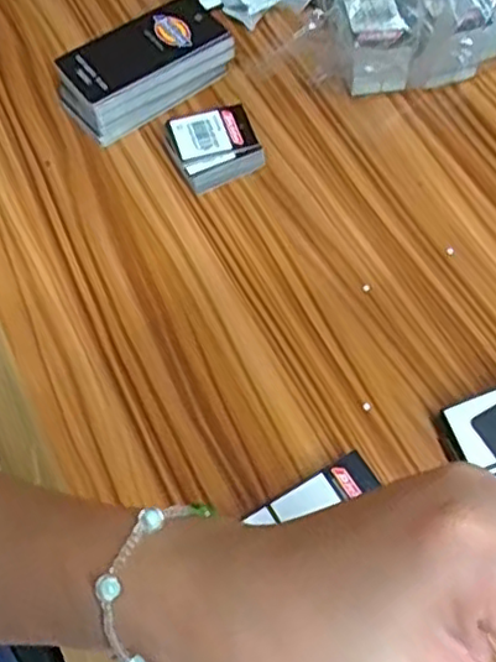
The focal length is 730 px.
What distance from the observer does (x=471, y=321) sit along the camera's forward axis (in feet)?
1.418

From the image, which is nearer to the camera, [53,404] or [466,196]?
[53,404]

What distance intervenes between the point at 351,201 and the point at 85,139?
18.3 centimetres

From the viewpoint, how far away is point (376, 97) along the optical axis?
510 mm

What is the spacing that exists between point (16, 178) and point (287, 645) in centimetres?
38.8

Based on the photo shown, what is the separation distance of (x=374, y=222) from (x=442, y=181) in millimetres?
59

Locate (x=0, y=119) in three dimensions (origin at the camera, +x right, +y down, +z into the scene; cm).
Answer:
(-17.3, -14.8, 50.1)

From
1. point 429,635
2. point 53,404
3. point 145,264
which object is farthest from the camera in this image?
point 145,264

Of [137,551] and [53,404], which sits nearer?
[137,551]

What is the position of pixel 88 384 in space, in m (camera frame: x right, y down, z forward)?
(-0.090, 0.030, 0.404)

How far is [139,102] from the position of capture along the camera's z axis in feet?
1.563

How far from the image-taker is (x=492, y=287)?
44.3cm

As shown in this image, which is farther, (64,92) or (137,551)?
(64,92)

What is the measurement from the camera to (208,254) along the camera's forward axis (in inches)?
17.91

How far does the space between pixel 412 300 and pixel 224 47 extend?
0.212 m

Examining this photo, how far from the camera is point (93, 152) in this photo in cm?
48.6

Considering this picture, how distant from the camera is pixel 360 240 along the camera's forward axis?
453 mm

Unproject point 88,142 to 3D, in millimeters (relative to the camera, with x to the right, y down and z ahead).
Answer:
(-108, -127, 487)

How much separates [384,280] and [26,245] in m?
0.222

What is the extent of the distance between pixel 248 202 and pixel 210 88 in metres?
0.097

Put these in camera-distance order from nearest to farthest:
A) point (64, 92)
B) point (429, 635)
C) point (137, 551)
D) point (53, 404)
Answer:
point (429, 635), point (137, 551), point (53, 404), point (64, 92)

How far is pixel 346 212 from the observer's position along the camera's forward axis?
1.528ft

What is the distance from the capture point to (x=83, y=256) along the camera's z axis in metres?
0.445
